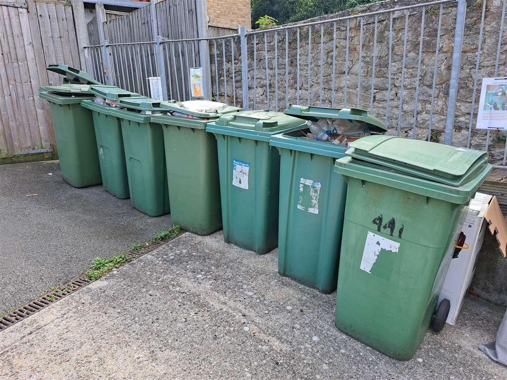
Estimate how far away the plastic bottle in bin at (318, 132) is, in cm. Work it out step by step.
Opposite edges: (307, 121), (330, 142)
True size ≈ 25.2 cm
Size in pixels = √((330 − 307)² + (142 − 121)²) = 31 px
Focal length ≈ 370 px
Depth = focal length × true size / size in pixels = 370 × 25.2 / 31 = 300.8 cm
